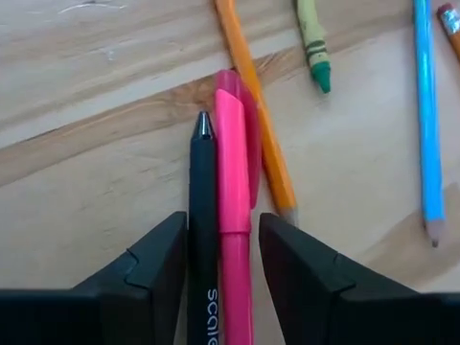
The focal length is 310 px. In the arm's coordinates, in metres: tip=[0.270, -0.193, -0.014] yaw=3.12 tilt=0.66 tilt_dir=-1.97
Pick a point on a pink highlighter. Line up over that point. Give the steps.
Pink highlighter: at (235, 201)
Where the gripper would land: (225, 229)
Gap right in the image ~ -0.004 m
Gap up in the image ~ 0.007 m
Image right, in the arm's axes = (cos(yaw), sin(yaw)) = (cos(3.12), sin(3.12)) = (-1.000, 0.022)
Image up, in the arm's axes = (-sin(yaw), cos(yaw)) = (-0.022, -1.000)
Move = gap right * image right + gap up * image up = -0.004 * (-1.000, 0.022) + 0.007 * (-0.022, -1.000) = (0.004, -0.007) m
Goal = tip + move = (0.270, -0.193) + (0.004, -0.007) = (0.274, -0.200) m
Distance to move = sqrt(0.004**2 + (-0.007)**2) = 0.008 m
Lined up already (within 0.02 m)? 0.008 < 0.02, so yes
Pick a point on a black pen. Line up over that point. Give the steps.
Black pen: at (201, 230)
Where the gripper would land: (225, 229)
Gap right in the image ~ -0.014 m
Gap up in the image ~ -0.001 m
Image right, in the arm's axes = (cos(yaw), sin(yaw)) = (cos(3.12), sin(3.12)) = (-1.000, 0.022)
Image up, in the arm's axes = (-sin(yaw), cos(yaw)) = (-0.022, -1.000)
Move = gap right * image right + gap up * image up = -0.014 * (-1.000, 0.022) + (-0.001) * (-0.022, -1.000) = (0.014, 0.001) m
Goal = tip + move = (0.270, -0.193) + (0.014, 0.001) = (0.284, -0.192) m
Distance to move = sqrt(0.014**2 + 0.001**2) = 0.014 m
Lined up already (within 0.02 m)? 0.014 < 0.02, so yes
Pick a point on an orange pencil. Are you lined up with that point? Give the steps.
Orange pencil: at (269, 146)
Where the gripper would land: (225, 229)
Gap right in the image ~ 0.009 m
Gap up in the image ~ 0.026 m
Image right, in the arm's axes = (cos(yaw), sin(yaw)) = (cos(3.12), sin(3.12)) = (-1.000, 0.022)
Image up, in the arm's axes = (-sin(yaw), cos(yaw)) = (-0.022, -1.000)
Move = gap right * image right + gap up * image up = 0.009 * (-1.000, 0.022) + 0.026 * (-0.022, -1.000) = (-0.010, -0.026) m
Goal = tip + move = (0.270, -0.193) + (-0.010, -0.026) = (0.260, -0.219) m
Distance to move = sqrt((-0.010)**2 + (-0.026)**2) = 0.028 m
Lined up (within 0.02 m)? 0.028 >= 0.02, so no
